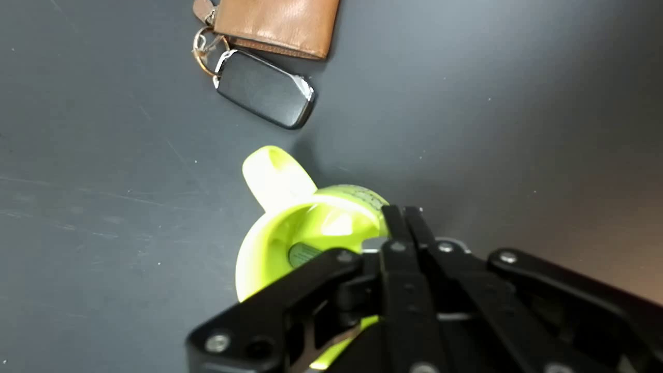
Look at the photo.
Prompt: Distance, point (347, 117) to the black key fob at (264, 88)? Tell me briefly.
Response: The 3D distance between point (347, 117) and the black key fob at (264, 88) comes to 62 mm.

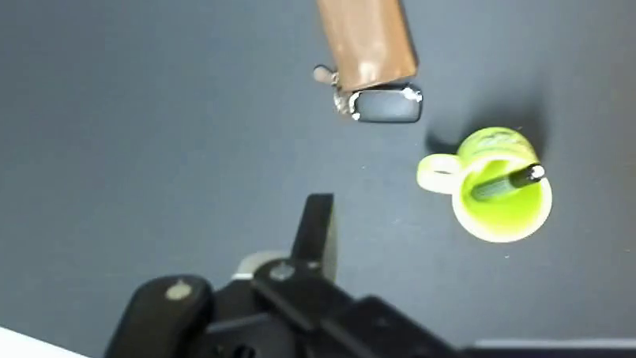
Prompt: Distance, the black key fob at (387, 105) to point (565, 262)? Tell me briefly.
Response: The 3D distance between the black key fob at (387, 105) and point (565, 262) comes to 269 mm.

